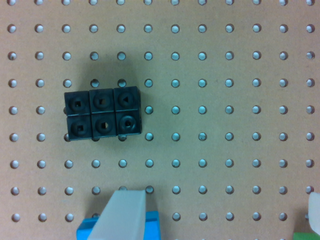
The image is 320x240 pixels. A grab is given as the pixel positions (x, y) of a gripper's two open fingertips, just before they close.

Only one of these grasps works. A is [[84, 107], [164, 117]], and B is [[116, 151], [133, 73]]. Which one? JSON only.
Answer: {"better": "B", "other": "finger_hits_object"}

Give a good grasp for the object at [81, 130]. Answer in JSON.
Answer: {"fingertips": [[104, 78], [111, 147]]}

